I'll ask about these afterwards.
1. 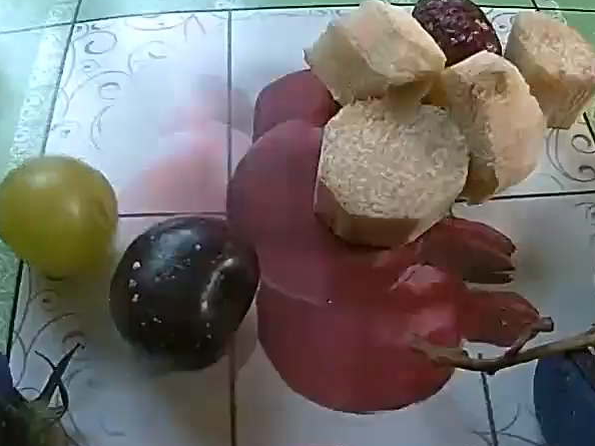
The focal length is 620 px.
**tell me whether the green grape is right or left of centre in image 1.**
left

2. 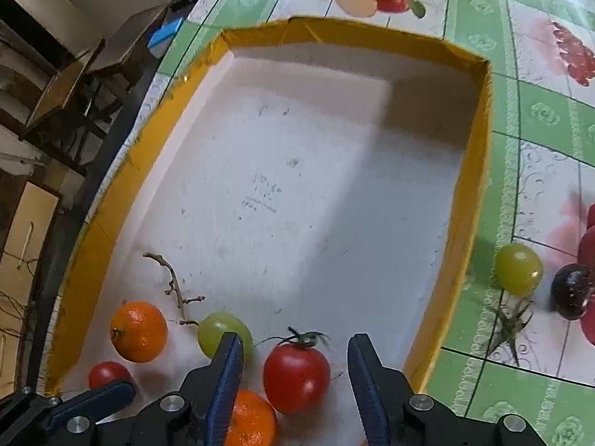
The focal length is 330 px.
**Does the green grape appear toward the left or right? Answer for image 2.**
right

